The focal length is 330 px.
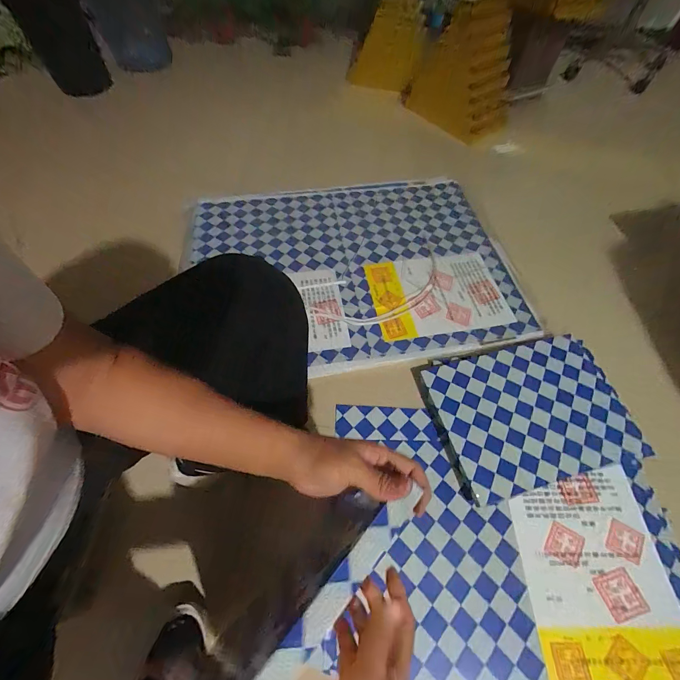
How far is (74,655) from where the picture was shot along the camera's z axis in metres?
0.526

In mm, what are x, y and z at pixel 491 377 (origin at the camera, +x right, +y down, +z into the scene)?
(354, 88, 761)

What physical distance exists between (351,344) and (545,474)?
0.495 meters

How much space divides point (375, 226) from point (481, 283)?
1.232 ft

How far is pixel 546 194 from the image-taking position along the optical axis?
1310mm

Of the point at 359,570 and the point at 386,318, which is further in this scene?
the point at 386,318

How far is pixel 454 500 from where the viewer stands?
0.664 m

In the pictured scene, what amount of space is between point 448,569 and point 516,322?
60.1cm

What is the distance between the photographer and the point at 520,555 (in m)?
0.623

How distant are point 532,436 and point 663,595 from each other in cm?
33.1

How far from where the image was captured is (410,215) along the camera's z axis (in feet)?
3.600

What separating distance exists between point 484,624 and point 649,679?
0.268 metres

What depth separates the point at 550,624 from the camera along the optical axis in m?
0.569

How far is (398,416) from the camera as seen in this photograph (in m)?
0.762

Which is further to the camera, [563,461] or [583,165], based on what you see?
[583,165]

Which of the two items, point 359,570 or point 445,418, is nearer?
point 359,570

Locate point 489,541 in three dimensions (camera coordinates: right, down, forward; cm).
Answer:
(29.0, 39.3, 63.3)

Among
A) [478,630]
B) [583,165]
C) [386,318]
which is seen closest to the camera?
[478,630]

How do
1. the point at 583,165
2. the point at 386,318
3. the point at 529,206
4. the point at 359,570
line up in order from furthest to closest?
the point at 529,206, the point at 583,165, the point at 386,318, the point at 359,570

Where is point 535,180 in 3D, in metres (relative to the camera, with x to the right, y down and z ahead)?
(0.792, -0.648, 1.321)

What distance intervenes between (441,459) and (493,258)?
62.2cm

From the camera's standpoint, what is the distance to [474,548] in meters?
0.628

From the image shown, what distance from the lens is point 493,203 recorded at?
148.5 centimetres
